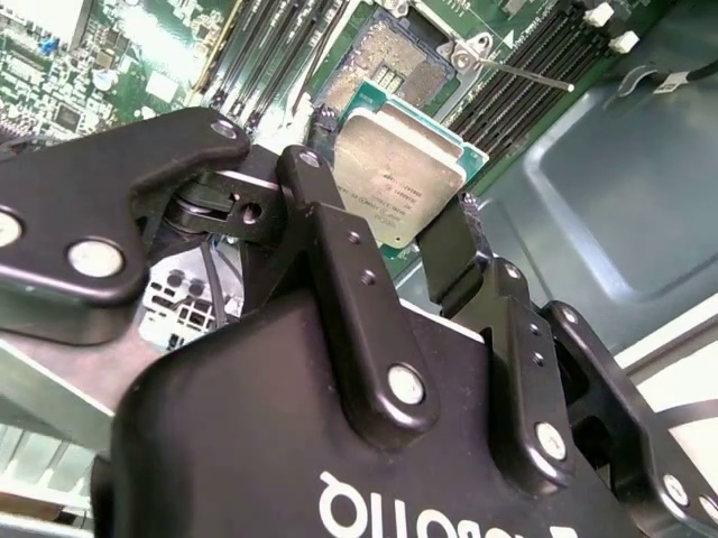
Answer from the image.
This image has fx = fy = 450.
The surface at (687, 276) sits 155mm from the camera.
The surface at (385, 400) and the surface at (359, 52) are 202mm apart.
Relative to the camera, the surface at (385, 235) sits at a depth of 162mm.
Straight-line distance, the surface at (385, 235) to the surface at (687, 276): 108mm.
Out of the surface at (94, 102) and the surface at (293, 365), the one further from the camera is the surface at (94, 102).
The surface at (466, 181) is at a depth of 149mm.
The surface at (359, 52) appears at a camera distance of 221mm.
